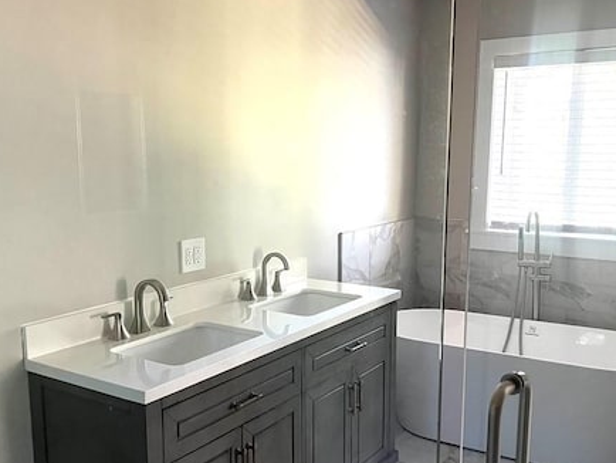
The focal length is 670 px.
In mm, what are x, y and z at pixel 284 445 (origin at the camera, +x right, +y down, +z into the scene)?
(-80, 728, 2244)

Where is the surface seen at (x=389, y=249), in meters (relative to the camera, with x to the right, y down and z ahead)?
(0.41, 0.09, 3.41)

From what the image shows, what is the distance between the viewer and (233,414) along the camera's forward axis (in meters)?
2.00

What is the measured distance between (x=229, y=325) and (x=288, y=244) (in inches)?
30.3

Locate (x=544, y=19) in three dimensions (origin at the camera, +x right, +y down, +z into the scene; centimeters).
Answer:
(79, -70, 228)

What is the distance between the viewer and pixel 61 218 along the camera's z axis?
6.65ft

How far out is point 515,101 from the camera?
7.21ft

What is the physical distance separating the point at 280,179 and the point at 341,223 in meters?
0.49

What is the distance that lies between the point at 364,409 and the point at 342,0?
6.25 ft

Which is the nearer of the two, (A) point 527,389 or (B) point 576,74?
(A) point 527,389

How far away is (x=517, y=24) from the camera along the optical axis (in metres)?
2.23

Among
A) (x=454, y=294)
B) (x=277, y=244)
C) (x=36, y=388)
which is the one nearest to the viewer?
(x=36, y=388)

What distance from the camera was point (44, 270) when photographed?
1982 millimetres

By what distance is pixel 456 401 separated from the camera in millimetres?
2436

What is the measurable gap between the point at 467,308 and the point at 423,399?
93 centimetres

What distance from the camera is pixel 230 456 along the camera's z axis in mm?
1992

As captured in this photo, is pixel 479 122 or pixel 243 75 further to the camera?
pixel 243 75

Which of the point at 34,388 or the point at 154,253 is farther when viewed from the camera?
the point at 154,253

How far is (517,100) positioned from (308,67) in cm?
118

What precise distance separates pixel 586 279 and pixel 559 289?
0.28ft

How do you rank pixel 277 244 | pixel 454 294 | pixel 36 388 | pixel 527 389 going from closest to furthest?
pixel 527 389 < pixel 36 388 < pixel 454 294 < pixel 277 244

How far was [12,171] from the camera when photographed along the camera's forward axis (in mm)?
1869

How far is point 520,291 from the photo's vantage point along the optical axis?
2.22m
